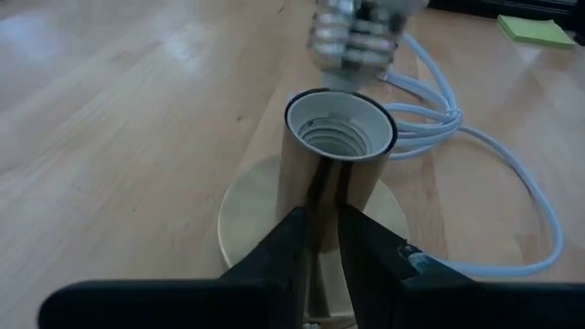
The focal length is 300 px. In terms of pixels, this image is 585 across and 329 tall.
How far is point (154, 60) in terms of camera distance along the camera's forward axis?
272 mm

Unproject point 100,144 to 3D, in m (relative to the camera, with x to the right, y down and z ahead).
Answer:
(-0.128, -0.015, 0.193)

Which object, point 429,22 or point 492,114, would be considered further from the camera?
point 429,22

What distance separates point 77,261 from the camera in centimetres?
14.0

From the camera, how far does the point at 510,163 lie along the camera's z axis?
0.22 meters

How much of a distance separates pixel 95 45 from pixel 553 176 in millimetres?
405

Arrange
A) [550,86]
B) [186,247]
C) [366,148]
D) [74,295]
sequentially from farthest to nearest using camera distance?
[550,86], [186,247], [366,148], [74,295]

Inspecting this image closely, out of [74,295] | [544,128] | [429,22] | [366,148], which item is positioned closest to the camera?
[74,295]

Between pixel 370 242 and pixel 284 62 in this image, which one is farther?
pixel 284 62

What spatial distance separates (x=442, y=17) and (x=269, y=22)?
25.5 centimetres

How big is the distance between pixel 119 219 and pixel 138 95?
11.8 centimetres

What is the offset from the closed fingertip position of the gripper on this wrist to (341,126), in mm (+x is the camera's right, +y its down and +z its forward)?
(9, -36, 10)

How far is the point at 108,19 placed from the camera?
32.1cm

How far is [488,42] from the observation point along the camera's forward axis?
14.65 inches

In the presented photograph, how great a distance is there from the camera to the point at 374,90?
0.27 m

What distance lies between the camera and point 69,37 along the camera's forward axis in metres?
0.29

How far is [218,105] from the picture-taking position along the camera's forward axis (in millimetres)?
234

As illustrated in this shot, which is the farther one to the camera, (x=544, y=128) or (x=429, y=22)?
(x=429, y=22)

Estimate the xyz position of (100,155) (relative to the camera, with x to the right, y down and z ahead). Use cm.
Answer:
(-12.4, -0.7, 18.7)

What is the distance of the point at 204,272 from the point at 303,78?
194 millimetres

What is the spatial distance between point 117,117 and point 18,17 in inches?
8.51

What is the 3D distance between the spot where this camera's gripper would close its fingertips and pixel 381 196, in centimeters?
7.4

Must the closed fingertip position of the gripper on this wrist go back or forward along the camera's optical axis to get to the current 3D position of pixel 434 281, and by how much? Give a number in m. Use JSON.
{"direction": "back", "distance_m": 0.052}

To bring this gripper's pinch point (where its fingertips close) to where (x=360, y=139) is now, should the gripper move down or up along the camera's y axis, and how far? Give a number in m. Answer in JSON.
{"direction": "up", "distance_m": 0.030}

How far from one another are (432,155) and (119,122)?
22.7 centimetres

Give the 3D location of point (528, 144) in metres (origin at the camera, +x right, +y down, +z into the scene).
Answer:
(0.188, -0.018, 0.235)

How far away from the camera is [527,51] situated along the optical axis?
1.198 ft
